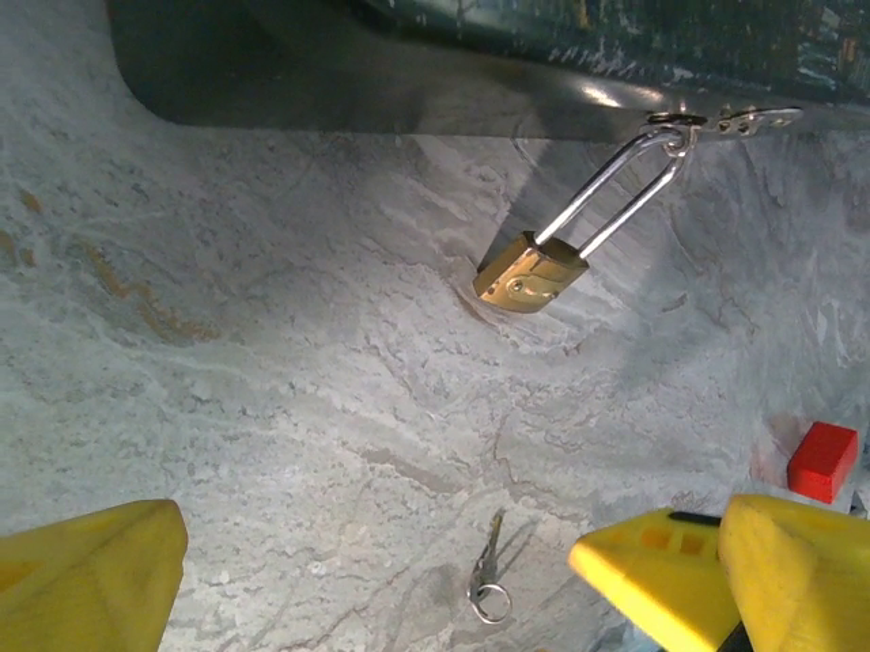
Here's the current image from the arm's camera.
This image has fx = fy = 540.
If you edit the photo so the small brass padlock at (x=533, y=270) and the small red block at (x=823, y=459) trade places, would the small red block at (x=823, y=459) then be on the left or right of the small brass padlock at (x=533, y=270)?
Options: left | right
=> left
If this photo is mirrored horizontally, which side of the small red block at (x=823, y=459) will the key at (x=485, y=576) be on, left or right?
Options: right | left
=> right
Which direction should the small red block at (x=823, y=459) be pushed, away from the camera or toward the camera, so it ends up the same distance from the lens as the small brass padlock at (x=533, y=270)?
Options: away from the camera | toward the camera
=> toward the camera
